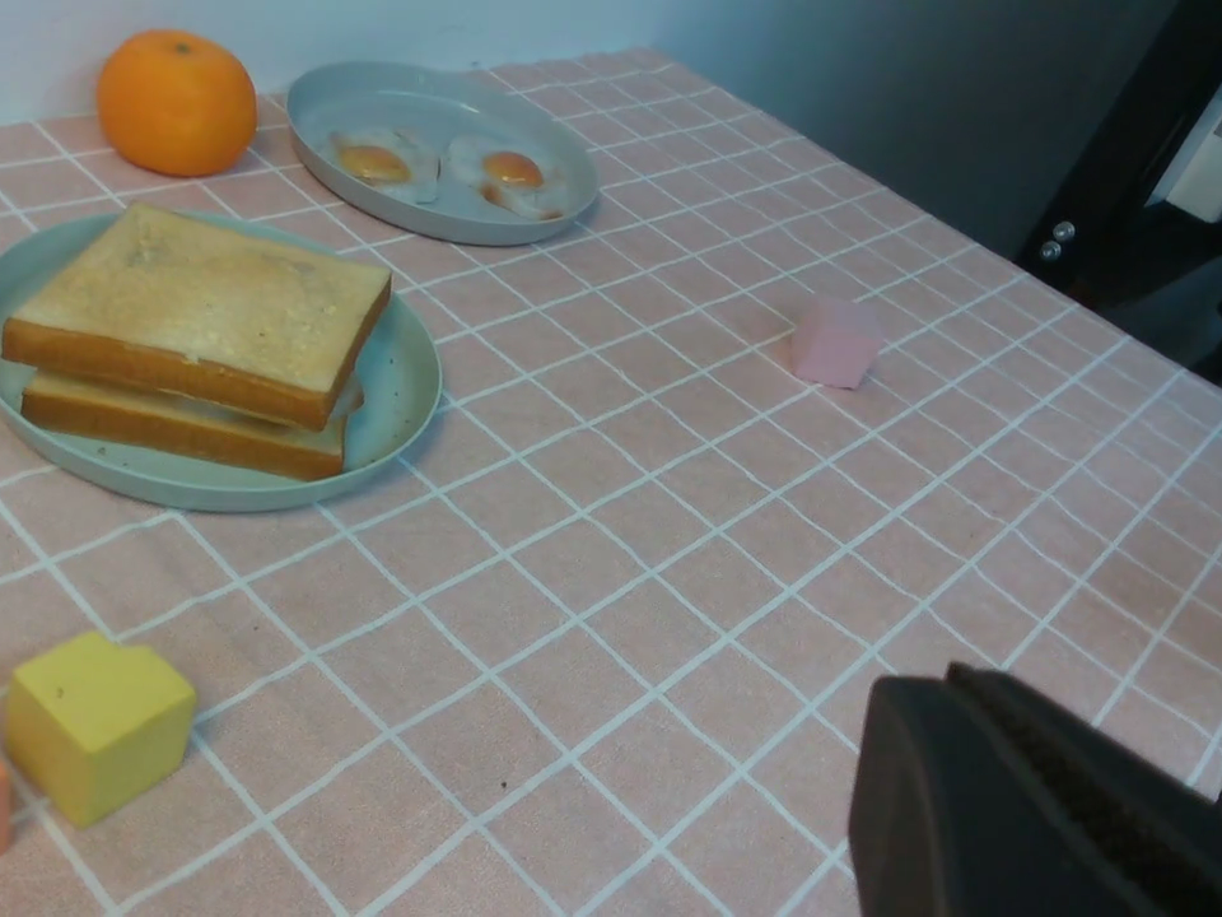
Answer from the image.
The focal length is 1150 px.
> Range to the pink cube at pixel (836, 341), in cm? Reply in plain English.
The distance from the camera to the pink cube at pixel (836, 341) is 59.6 centimeters.
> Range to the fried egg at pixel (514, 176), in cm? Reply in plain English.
The distance from the camera to the fried egg at pixel (514, 176) is 68.3 centimeters.
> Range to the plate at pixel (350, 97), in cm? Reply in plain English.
The distance from the camera to the plate at pixel (350, 97) is 69.8 centimeters.
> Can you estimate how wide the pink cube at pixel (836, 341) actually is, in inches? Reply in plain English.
The width across the pink cube at pixel (836, 341) works out to 1.7 inches.
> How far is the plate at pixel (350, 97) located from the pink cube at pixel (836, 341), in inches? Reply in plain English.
The distance from the plate at pixel (350, 97) to the pink cube at pixel (836, 341) is 12.8 inches.
